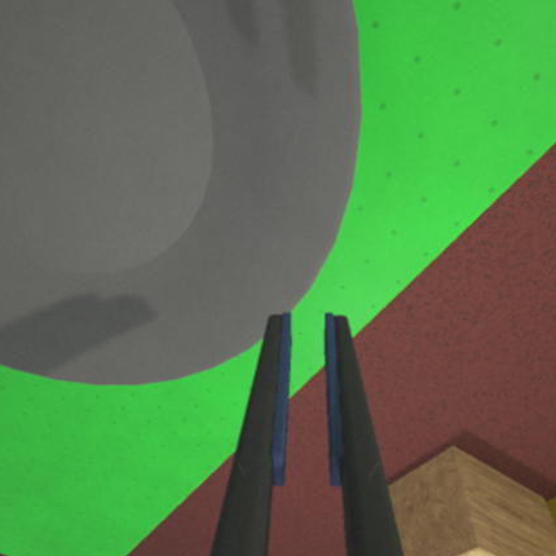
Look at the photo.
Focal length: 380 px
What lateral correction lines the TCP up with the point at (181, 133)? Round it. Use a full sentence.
The side offset from the fingertips to the point at (181, 133) works out to 5 centimetres left.
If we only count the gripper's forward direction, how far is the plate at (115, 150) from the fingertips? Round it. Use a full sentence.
Moving straight along its axis, the tool tip reaches the level of the plate at (115, 150) after 7 centimetres.
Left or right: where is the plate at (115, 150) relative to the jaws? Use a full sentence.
The plate at (115, 150) is positioned to the gripper's left.
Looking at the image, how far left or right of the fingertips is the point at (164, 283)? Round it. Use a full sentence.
I need to move sideways to line up with the point at (164, 283), and the move is 7 centimetres left.
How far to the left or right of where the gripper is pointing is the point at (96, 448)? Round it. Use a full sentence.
Laterally, the point at (96, 448) lies away from the gripper tips by 15 centimetres left.
